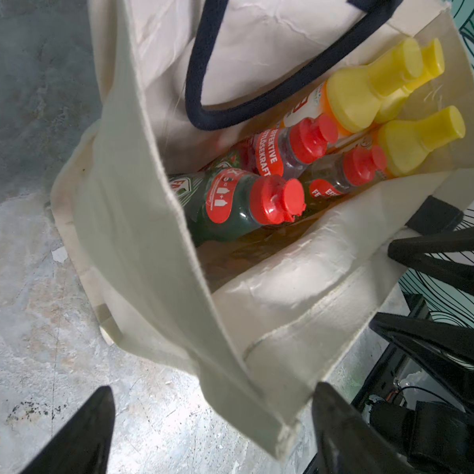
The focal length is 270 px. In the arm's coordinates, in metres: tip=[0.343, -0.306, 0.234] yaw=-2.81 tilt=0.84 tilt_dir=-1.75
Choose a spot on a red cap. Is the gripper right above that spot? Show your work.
Red cap: at (315, 132)
Going straight down, the gripper lands at: (117, 340)
Gap right in the image: about 0.103 m
Gap up in the image: about 0.148 m
Image right, in the arm's axes = (cos(yaw), sin(yaw)) = (cos(-2.81), sin(-2.81)) = (-0.946, -0.326)
Image up, in the arm's axes = (-sin(yaw), cos(yaw)) = (0.326, -0.946)
Move = gap right * image right + gap up * image up = 0.103 * (-0.946, -0.326) + 0.148 * (0.326, -0.946) = (-0.049, -0.174) m
Target = tip + move = (0.343, -0.306) + (-0.049, -0.174) = (0.294, -0.480) m
Length of the move = sqrt((-0.049)^2 + (-0.174)^2) = 0.181 m
Lined up (within 0.02 m)? 0.181 >= 0.02, so no
